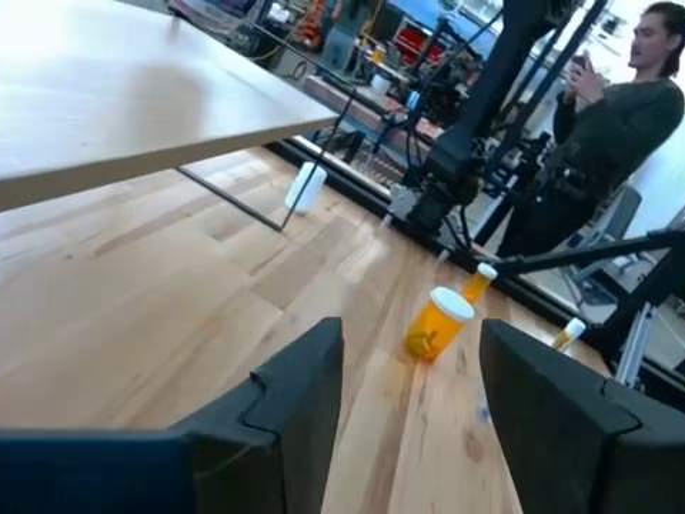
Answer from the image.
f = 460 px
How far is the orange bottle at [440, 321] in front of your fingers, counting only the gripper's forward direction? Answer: Approx. 11.6 in.
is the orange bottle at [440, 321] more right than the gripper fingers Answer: yes
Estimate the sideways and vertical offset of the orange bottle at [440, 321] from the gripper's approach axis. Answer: 1.8 in right and 5.8 in down.
